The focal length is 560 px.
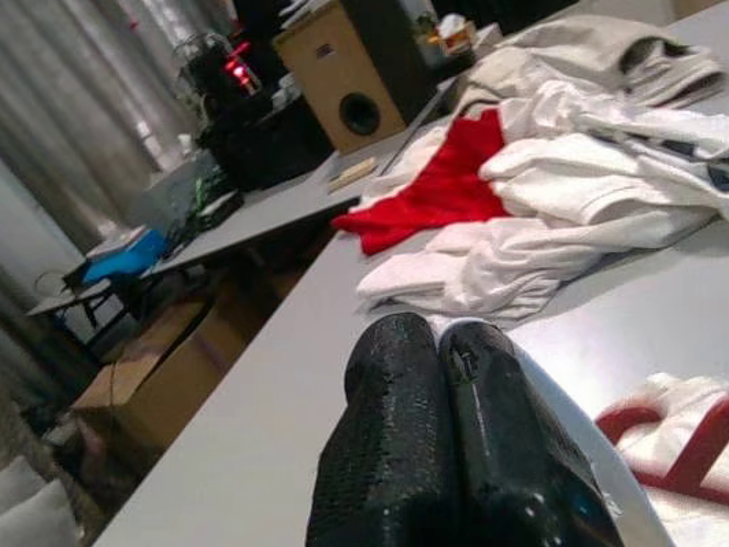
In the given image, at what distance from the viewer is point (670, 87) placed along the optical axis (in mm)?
736

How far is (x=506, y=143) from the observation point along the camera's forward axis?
0.779m

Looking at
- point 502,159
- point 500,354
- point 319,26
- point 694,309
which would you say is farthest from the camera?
point 319,26

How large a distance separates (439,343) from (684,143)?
0.533 m

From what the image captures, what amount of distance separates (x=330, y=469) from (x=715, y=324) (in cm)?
43.9

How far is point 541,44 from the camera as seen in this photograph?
90.7cm

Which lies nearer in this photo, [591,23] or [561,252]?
[561,252]

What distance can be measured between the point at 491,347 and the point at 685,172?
1.674 ft

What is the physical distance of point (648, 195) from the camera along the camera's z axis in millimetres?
513

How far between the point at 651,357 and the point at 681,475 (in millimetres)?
309

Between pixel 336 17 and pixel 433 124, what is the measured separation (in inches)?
12.39

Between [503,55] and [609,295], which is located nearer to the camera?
[609,295]

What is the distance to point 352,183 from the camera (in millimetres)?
1211

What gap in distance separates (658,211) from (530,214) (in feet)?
0.495

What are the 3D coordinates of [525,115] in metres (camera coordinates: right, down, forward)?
(0.217, -0.212, 0.751)

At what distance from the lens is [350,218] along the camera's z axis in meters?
0.958

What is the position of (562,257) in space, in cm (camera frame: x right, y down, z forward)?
(19.2, -1.5, 53.3)

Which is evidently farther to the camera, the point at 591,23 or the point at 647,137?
the point at 591,23

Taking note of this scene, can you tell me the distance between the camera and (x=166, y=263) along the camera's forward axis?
5.106 ft

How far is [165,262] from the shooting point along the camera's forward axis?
5.152ft

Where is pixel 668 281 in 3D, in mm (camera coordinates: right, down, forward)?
(266, 7, 476)

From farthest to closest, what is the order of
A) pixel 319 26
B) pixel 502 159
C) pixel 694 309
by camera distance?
pixel 319 26 > pixel 502 159 > pixel 694 309

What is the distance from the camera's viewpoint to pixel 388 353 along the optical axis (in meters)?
0.081
